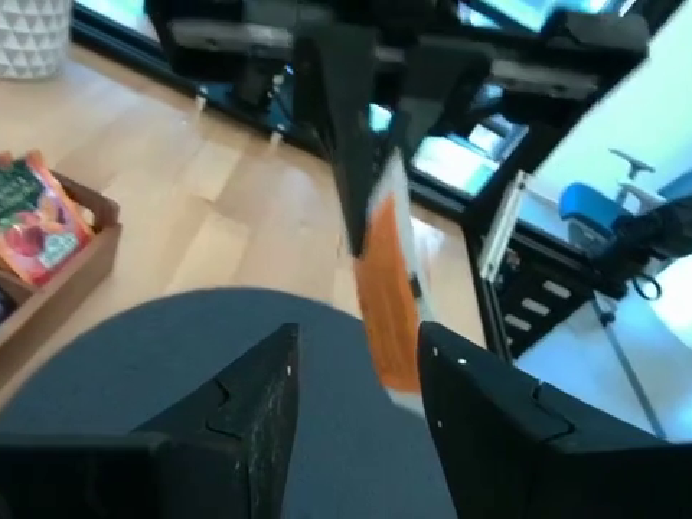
How far back from the lens is point column 198, row 336? (in mm) Number only.

350

how far apart point column 362, row 498 and point column 198, row 336
(in mm) Number only.

166

What's the camera's distance to point column 578, row 186? (in mm) Number only.

2748

Is distance camera to point column 362, row 498 smaller than 500 mm?

yes

What's the depth to point column 290, row 199? (in mm) Number only.

551

Could you estimate how far point column 456, row 346 is from the camera? (in mm) Number only.

92

What depth would a depth sensor at the camera report for point column 316, row 173? (in mm) Number only.

623

